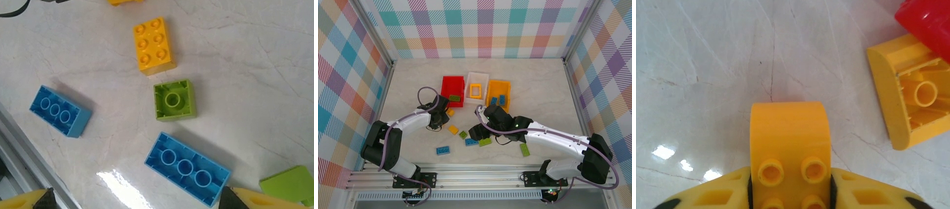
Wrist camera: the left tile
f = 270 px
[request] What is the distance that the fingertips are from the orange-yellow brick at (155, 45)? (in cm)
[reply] ~18.6 centimeters
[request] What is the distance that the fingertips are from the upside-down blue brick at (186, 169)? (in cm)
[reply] ~13.7 centimeters
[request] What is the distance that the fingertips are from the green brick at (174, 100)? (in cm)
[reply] ~15.7 centimeters
